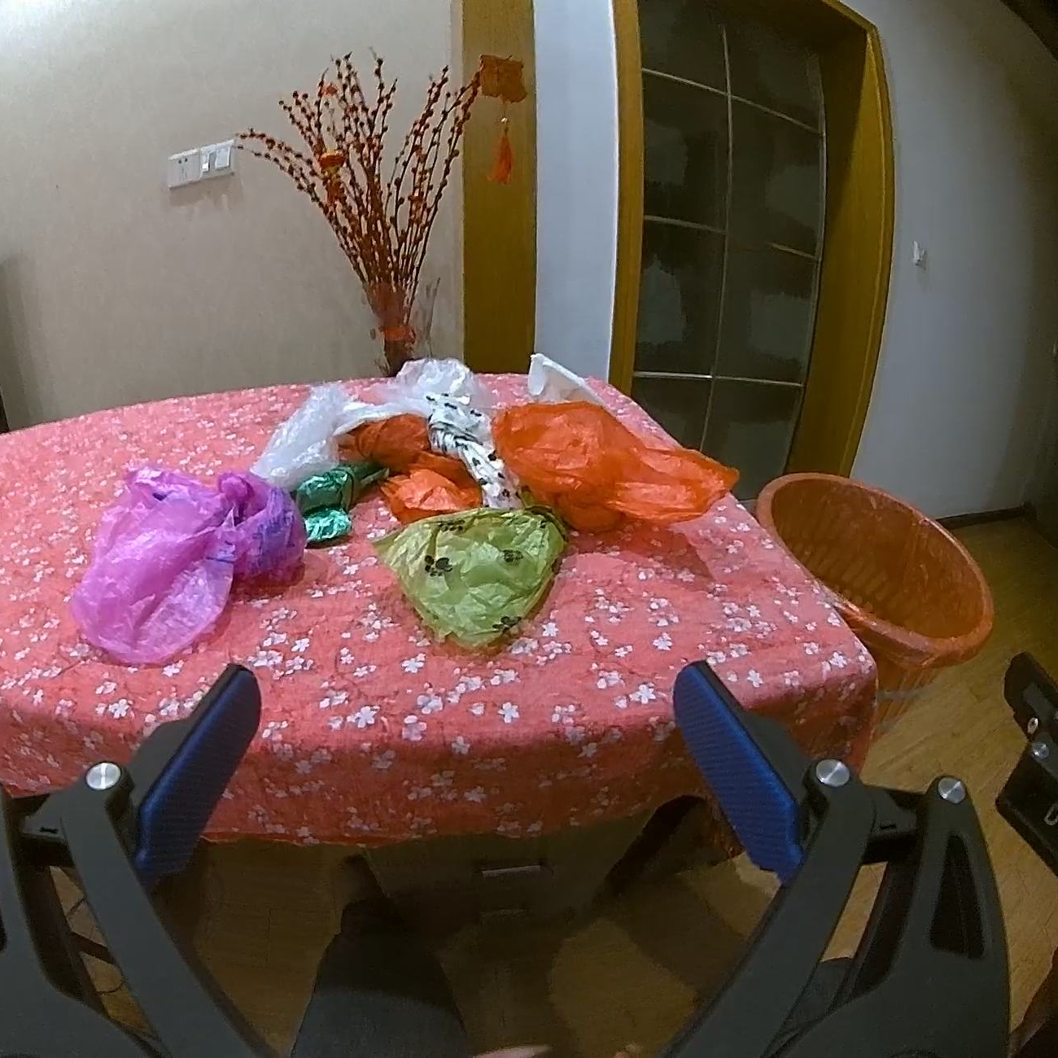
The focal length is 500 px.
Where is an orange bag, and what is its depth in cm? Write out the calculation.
Pixel: (579, 461)
Opposite edges: (493, 422), (696, 517)
Span in pixels = √((696 − 493)² + (517 − 422)²) = 224 px
Physical span ≈ 14.1 cm
Distance = focal length × physical span / span in pixels = 500 × 14.1 / 224 = 31.5 cm
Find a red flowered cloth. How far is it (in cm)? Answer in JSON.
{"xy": [389, 732], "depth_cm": 20.4}
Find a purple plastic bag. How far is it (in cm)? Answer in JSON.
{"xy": [172, 545], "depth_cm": 25.5}
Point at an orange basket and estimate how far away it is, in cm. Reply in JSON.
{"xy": [881, 538], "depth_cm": 43.7}
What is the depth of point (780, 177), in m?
1.117
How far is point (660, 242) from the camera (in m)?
1.256
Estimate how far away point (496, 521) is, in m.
0.306
